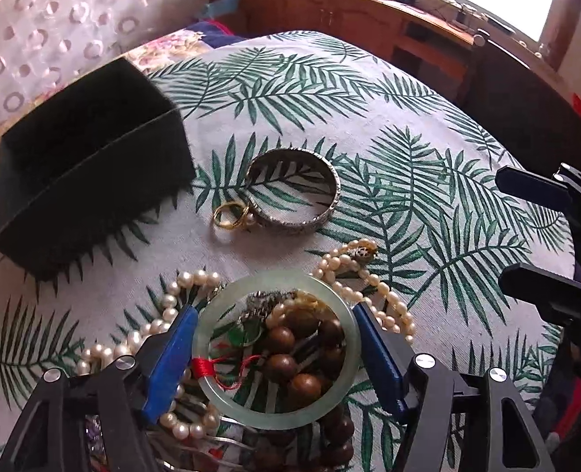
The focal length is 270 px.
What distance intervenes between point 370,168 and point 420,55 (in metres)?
1.145

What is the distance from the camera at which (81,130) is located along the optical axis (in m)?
0.168

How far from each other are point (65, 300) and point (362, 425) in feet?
0.592

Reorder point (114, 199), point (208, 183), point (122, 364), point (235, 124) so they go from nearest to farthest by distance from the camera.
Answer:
point (122, 364), point (114, 199), point (208, 183), point (235, 124)

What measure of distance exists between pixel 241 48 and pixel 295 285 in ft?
1.023

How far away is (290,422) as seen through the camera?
3.30 inches

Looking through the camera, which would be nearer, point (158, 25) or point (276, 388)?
point (276, 388)

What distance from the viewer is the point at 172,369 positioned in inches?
3.14

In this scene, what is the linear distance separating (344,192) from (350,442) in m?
0.147

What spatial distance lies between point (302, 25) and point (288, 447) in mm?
1667

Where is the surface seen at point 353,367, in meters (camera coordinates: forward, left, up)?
(0.095, -0.025, -0.051)

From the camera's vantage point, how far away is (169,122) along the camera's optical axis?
120 millimetres

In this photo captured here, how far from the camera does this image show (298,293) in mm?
125

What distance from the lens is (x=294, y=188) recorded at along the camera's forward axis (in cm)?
17.2

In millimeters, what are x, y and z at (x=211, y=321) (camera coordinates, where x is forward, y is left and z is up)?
(110, 34, -37)

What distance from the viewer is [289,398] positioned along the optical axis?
0.319ft

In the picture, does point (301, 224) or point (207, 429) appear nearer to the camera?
point (207, 429)

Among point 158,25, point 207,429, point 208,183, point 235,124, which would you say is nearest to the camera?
point 207,429

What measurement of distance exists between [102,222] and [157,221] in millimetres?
35

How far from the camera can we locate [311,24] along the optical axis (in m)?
1.142

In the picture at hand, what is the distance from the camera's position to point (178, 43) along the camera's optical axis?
0.923 meters

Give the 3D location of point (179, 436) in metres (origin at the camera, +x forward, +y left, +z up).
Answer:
(0.085, 0.046, -0.085)

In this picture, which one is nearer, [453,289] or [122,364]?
[122,364]
